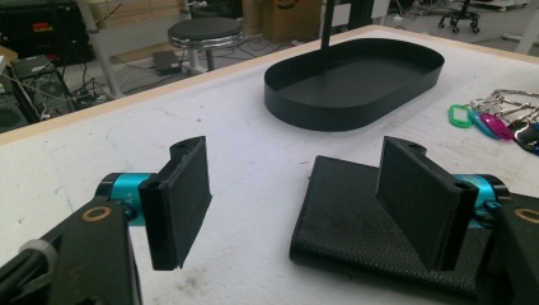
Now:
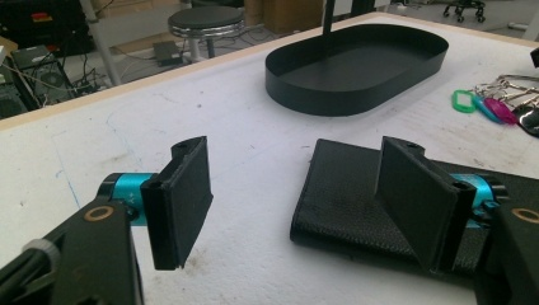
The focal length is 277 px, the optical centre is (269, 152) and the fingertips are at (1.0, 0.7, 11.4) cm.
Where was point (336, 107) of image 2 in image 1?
[334, 122]
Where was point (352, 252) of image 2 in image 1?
[352, 272]
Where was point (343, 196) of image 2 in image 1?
[342, 215]
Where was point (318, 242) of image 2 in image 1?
[317, 261]
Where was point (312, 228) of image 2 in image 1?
[311, 248]
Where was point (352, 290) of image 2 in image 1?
out of view
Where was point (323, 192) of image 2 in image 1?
[322, 210]
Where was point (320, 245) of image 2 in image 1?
[320, 265]
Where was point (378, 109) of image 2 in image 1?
[375, 124]
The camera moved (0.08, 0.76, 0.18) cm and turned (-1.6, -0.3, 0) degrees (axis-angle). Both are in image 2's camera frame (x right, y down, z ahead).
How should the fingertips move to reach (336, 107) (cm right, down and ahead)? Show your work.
Match in image 1: (334, 122)
Lens distortion: small
With the camera's turn undone = (334, 122) rotated by (1.6, 0.3, 0) degrees = (336, 114)
Parallax in y = 114 - 107 = 7 px, too small to triangulate
Depth by eye ≈ 29.2 cm
Right of the camera = (x - centre x) · depth / focal length = (336 - 269) · 29.2 / 277 = 7.1 cm
Down from the camera = (y - centre y) · depth / focal length = (107 - 152) · 29.2 / 277 = -4.7 cm
Offset = (right, down, depth) - fingertips = (7.1, -4.7, 29.2) - (1.0, 0.7, 11.4) = (6.1, -5.4, 17.8) cm
Between the fingers? no
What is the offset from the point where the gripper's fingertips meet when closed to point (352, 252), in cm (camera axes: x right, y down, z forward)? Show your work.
Match in image 1: (352, 272)
Lens distortion: small
With the camera's turn undone = (352, 272) rotated by (1.6, 0.3, 0) degrees = (353, 263)
Parallax in y = 263 - 252 = 11 px
Pixels from centre = 263 - 152 = 111 px
Depth = (focal length · move down - pixels from centre · move ahead) / parallax = (277 · 0.76 - 111 · 0.18) / 11 = (210.52 - 19.98) / 11 = 190.54 / 11 = 17.3 cm
Right of the camera = (x - centre x) · depth / focal length = (352 - 269) · 17.3 / 277 = 5.2 cm
Down from the camera = (y - centre y) · depth / focal length = (252 - 152) · 17.3 / 277 = 6.2 cm
Offset = (right, down, depth) - fingertips = (5.2, 6.2, 17.3) - (1.0, 0.7, 11.4) = (4.2, 5.5, 5.9) cm
Between the fingers? no
